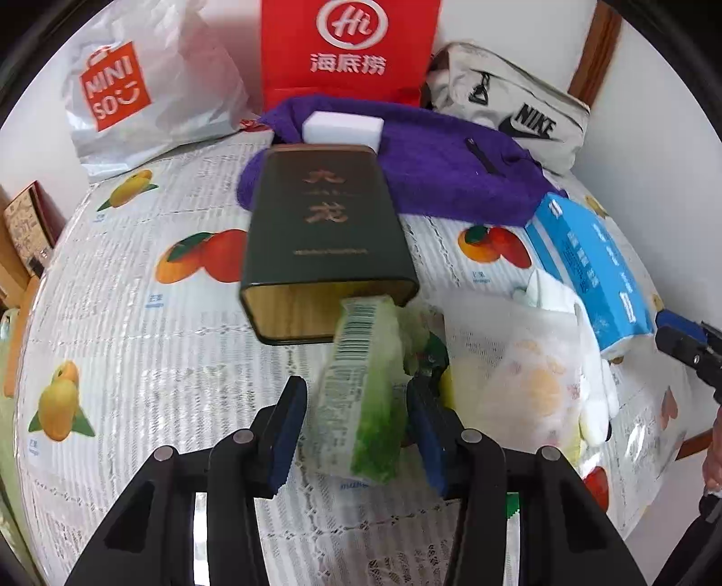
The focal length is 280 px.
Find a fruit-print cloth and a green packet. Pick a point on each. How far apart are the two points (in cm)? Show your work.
Fruit-print cloth: pixel (174, 367), depth ≈ 14.0 cm
Green packet: pixel (357, 405), depth ≈ 9.4 cm
Difference across the image ≈ 11.1 cm
Depth difference = 14.0 - 9.4 = 4.6 cm
Distance = sqrt(difference across the image^2 + depth difference^2) = sqrt(11.1^2 + 4.6^2) = 12.0 cm
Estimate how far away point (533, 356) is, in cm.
13.0
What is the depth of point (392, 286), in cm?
11.8
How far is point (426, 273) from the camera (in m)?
0.199
